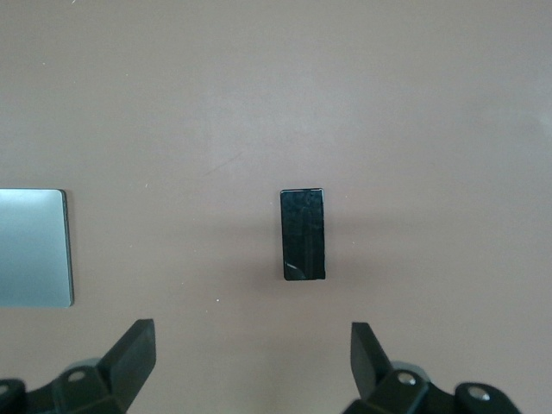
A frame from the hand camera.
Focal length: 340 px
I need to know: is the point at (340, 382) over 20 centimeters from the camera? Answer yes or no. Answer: Yes
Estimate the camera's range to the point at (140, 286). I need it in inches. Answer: 23.3 inches
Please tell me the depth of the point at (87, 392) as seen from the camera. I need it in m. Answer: 0.100 meters
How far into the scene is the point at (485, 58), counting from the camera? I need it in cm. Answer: 53.1 centimeters
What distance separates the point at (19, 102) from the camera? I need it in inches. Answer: 21.9 inches
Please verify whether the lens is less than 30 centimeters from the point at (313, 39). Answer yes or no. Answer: No
